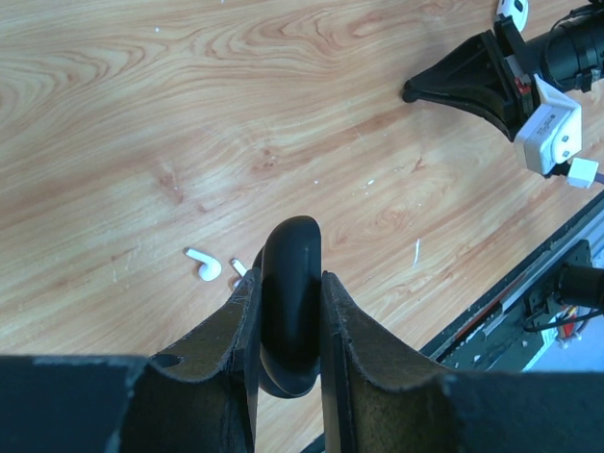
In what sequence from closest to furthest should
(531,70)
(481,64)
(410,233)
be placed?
1. (531,70)
2. (481,64)
3. (410,233)

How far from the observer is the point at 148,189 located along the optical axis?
12.37 inches

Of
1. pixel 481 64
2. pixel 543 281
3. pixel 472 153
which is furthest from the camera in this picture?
pixel 543 281

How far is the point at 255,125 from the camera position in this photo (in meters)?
0.362

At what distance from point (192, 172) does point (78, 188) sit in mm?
84

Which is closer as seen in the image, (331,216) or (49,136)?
(49,136)

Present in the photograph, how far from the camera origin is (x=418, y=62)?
470mm

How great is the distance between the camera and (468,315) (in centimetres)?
55.0

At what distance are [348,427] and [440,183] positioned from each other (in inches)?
18.06

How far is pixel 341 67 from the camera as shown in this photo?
0.411 m

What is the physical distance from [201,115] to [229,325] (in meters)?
0.272

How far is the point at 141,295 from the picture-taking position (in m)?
0.315

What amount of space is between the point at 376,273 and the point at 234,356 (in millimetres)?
382

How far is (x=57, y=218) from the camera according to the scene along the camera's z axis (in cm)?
28.2

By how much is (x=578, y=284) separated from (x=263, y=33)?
0.581 m

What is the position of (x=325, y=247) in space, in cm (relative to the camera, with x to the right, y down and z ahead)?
(2.3, 2.1, 41.0)

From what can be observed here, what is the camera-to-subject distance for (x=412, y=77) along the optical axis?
443 mm

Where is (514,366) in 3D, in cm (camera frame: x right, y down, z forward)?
(30.8, 20.5, 60.2)

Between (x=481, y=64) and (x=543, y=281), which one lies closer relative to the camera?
(x=481, y=64)

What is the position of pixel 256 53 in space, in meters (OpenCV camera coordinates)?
(-0.040, -0.149, 0.359)

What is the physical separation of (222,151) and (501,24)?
27.7 cm

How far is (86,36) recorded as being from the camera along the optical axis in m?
0.286

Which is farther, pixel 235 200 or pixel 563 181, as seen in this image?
pixel 563 181
